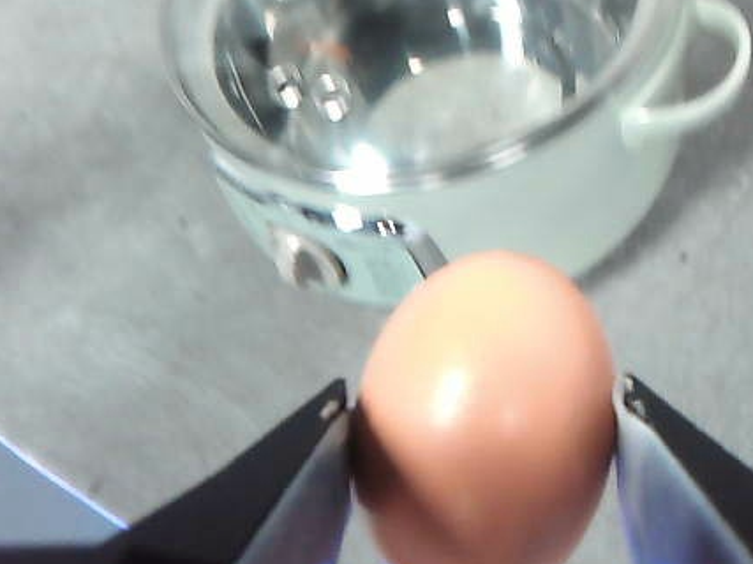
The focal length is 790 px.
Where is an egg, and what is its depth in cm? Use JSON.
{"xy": [482, 422], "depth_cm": 10.9}
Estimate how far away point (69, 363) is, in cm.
45.6
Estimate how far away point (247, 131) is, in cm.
35.2
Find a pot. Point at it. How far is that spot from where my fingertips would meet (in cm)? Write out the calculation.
Where the fingertips would meet: pixel (484, 399), depth: about 13.4 cm
Pot: pixel (506, 205), depth: about 32.7 cm
Ahead = object depth - fingertip depth = 32.7 - 13.4 = 19.3 cm
Right of the fingertips: about 0.9 cm
Down from the fingertips: about -4.3 cm
Total distance = sqrt(ahead^2 + right^2 + down^2) = sqrt(19.3^2 + 0.9^2 + (-4.3)^2) = 19.8 cm
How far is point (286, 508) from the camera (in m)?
0.092
